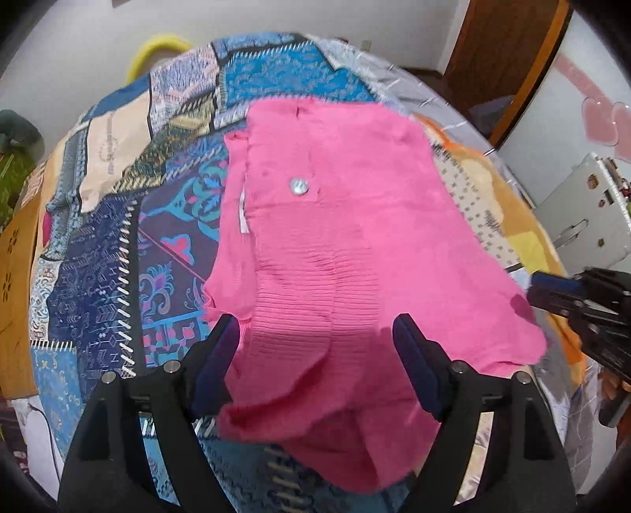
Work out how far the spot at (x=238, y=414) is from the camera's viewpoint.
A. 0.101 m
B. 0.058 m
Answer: A
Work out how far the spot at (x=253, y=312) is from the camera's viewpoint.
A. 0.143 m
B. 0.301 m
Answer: A
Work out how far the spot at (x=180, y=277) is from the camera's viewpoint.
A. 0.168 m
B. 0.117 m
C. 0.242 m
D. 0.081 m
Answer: A
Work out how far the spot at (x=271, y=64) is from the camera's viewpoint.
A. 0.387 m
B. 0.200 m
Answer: A
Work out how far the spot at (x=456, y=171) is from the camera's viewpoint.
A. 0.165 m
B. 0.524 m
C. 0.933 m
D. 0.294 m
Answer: D
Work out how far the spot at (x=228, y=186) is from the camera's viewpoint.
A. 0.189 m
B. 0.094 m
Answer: A
